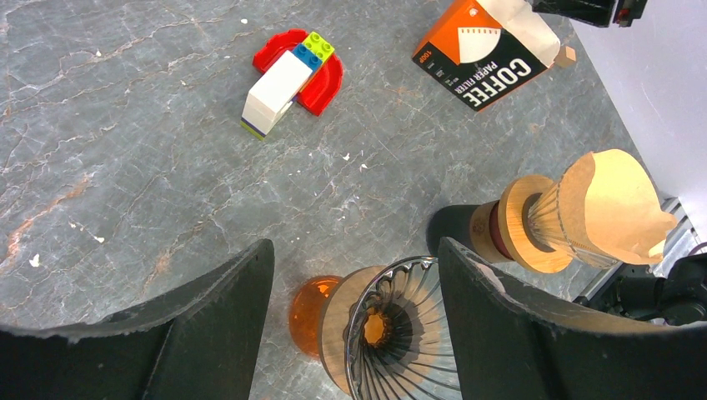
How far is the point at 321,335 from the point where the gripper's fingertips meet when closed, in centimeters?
13.1

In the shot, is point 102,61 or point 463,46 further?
point 463,46

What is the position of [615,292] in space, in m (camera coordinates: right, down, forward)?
(0.422, 0.150, 0.588)

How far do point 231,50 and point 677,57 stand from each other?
763 mm

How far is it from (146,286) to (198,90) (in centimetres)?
20.9

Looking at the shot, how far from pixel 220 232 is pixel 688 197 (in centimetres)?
89.5

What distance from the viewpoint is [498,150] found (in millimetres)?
558

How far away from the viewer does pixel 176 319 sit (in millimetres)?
71

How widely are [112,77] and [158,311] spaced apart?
1.238 feet

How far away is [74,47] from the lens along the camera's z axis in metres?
0.350

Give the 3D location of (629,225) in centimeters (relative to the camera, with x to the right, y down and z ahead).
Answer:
(21.3, 1.9, 28.2)

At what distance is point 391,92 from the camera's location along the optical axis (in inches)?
19.55

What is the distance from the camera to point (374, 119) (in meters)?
0.477

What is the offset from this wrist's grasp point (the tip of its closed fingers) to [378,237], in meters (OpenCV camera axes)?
(0.025, 0.026, 0.293)

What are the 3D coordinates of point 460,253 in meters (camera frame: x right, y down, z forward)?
(0.034, 0.018, 0.120)

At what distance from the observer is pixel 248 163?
1.298ft

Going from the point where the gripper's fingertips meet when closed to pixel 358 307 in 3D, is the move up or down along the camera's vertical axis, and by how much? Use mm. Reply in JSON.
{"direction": "down", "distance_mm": 43}

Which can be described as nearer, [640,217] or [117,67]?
[640,217]

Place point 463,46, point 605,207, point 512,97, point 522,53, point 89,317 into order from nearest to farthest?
point 605,207
point 89,317
point 522,53
point 463,46
point 512,97

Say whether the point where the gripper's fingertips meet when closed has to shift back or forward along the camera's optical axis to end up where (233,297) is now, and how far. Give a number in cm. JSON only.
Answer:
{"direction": "back", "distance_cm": 4.9}

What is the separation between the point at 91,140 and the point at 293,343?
281 millimetres

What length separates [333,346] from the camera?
25.2 centimetres

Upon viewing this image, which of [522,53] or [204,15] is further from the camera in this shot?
[522,53]

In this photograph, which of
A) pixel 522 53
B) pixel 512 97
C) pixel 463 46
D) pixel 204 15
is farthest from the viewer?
pixel 512 97

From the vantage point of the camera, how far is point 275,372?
0.363m

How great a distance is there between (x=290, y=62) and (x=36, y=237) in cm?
27.4

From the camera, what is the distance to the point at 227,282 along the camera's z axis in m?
0.097
